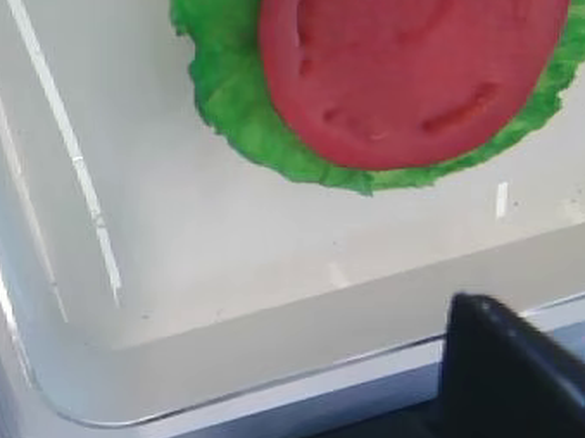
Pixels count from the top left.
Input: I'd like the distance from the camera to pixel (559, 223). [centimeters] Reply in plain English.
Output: The camera is 29.8cm from pixel (559, 223).
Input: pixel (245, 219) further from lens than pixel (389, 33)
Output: yes
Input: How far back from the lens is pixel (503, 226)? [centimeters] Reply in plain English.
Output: It's about 29.2cm away.
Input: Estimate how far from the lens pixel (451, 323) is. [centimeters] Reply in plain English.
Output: Roughly 12.0cm from the viewpoint.
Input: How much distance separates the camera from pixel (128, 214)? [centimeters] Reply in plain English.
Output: It's roughly 24.7cm from the lens.
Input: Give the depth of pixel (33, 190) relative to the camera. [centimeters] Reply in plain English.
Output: Roughly 23.3cm from the viewpoint.
